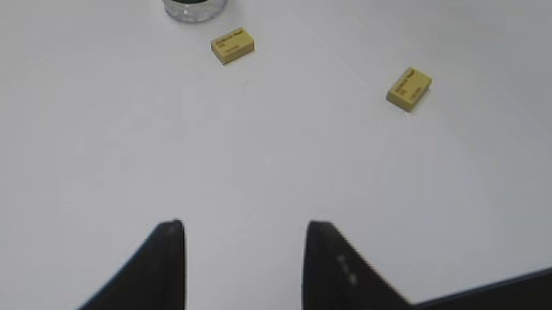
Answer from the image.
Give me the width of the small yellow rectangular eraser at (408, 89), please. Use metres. Probably around 0.021 meters.
